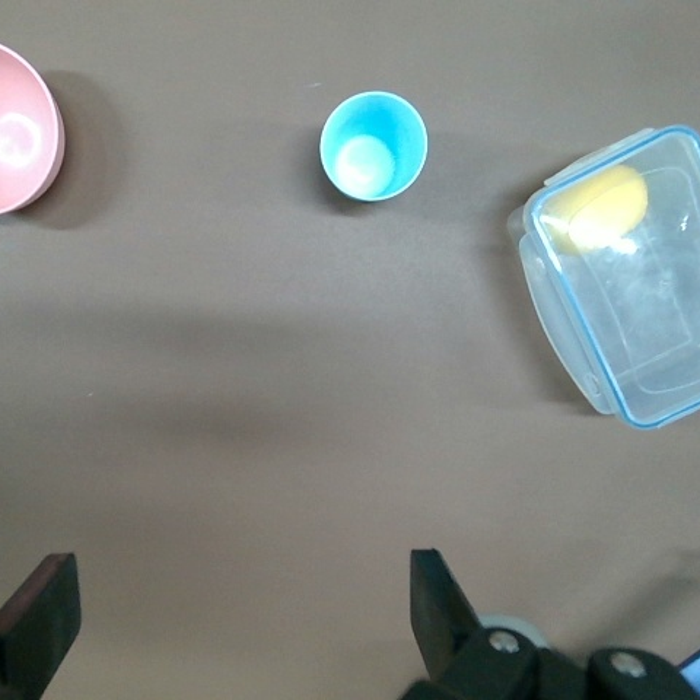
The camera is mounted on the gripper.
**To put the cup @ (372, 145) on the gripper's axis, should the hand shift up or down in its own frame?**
Up

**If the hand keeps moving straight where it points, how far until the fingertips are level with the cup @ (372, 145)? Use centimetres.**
33.9 centimetres

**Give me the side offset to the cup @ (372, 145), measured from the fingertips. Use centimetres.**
Right 9.0 centimetres

